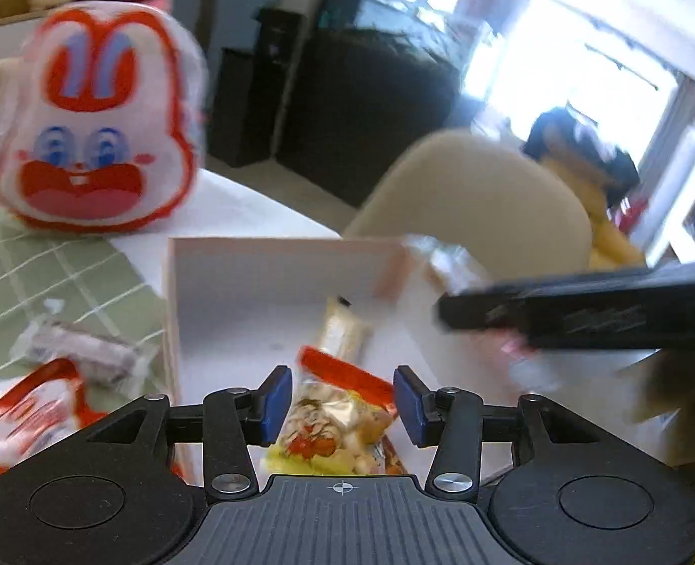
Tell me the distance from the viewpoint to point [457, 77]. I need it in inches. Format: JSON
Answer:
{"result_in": 62.3}
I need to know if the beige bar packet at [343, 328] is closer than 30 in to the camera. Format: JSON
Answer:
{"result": true}
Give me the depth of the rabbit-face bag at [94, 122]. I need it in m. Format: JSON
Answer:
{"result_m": 0.227}
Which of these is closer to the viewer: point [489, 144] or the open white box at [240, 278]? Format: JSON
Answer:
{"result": "open white box at [240, 278]"}
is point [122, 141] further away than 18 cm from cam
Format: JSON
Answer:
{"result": true}
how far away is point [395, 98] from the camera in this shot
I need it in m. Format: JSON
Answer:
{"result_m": 1.788}
